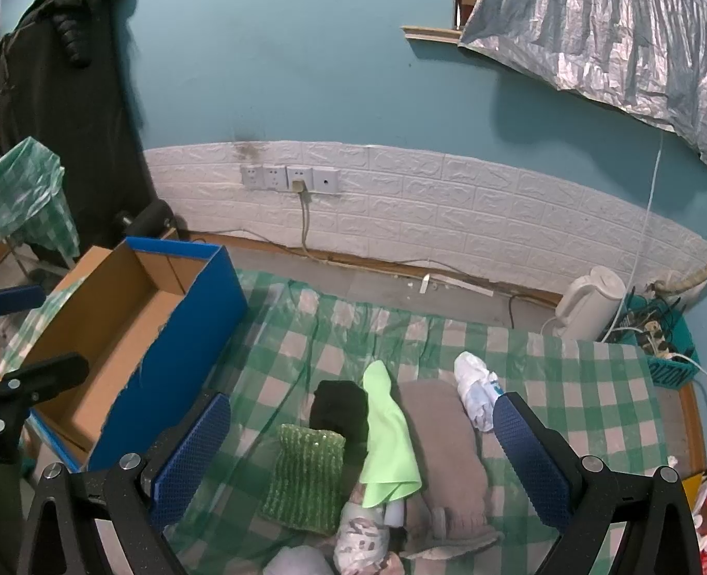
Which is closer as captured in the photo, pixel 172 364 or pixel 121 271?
pixel 172 364

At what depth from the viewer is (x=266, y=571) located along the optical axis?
18.5cm

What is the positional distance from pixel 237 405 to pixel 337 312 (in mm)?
175

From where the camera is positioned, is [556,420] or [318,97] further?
[318,97]

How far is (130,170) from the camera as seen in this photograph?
0.965 metres

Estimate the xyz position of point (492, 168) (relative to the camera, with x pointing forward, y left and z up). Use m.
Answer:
(0.720, -0.350, 0.308)

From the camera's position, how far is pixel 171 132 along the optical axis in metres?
0.913

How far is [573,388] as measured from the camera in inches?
13.26

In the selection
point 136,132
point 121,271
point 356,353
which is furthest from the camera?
point 136,132

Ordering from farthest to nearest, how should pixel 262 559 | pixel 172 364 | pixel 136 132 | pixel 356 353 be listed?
pixel 136 132, pixel 356 353, pixel 172 364, pixel 262 559

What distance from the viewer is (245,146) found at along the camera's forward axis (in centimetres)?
89.0

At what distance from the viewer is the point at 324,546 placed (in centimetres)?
22.9

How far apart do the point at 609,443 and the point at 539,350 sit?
0.552 ft

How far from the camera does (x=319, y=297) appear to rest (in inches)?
17.17

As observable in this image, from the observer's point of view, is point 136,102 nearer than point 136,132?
Yes

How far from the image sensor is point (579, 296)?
668mm

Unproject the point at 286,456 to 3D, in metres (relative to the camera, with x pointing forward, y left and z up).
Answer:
(0.282, 0.067, -0.167)

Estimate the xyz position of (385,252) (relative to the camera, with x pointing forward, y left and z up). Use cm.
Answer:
(101.5, -10.3, 11.4)

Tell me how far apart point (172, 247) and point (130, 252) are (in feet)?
0.395

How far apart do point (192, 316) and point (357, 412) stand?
20.7cm

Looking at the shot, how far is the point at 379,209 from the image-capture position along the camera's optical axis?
91.7 cm

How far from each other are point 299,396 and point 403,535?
0.631ft

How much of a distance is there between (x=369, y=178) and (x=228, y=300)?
60.0 centimetres
